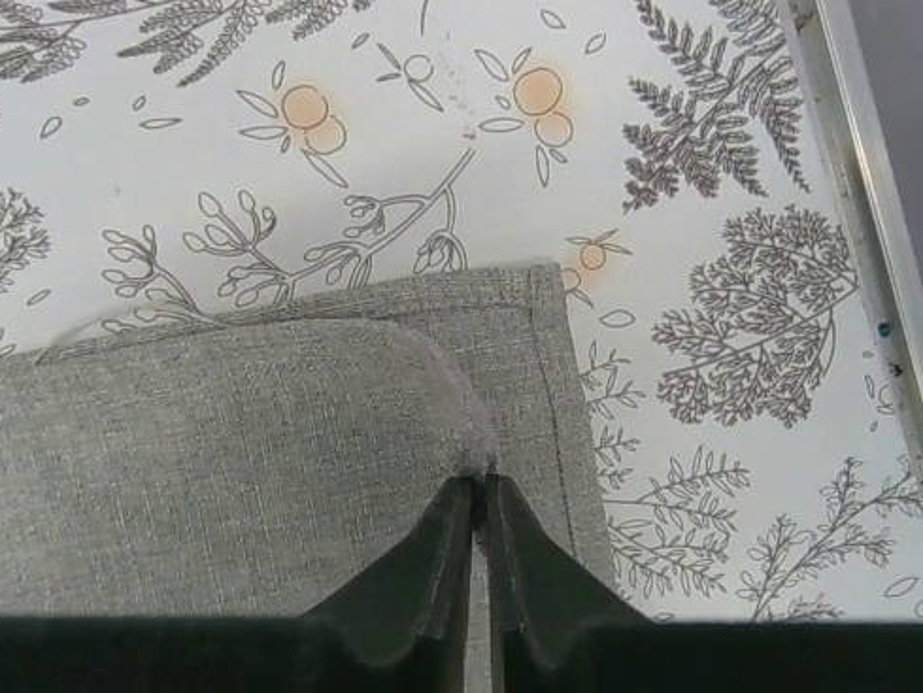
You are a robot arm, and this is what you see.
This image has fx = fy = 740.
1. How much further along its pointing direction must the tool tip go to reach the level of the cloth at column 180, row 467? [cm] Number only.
2.1
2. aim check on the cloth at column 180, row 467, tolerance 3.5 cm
no
